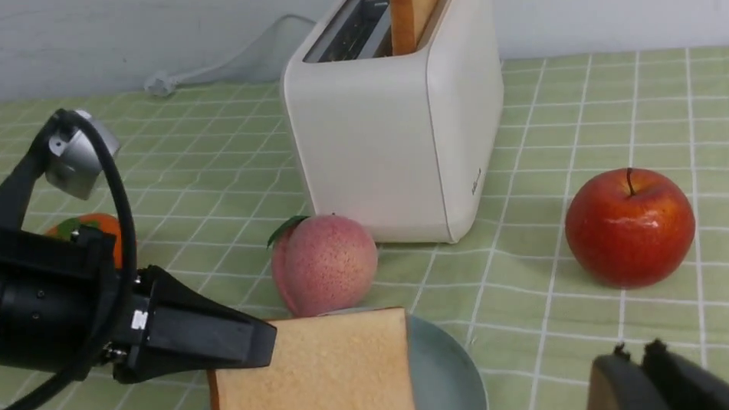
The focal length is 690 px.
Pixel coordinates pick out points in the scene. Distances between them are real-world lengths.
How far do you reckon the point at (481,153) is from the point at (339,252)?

0.154 m

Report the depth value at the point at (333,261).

0.489 m

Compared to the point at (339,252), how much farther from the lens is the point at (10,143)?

0.456 m

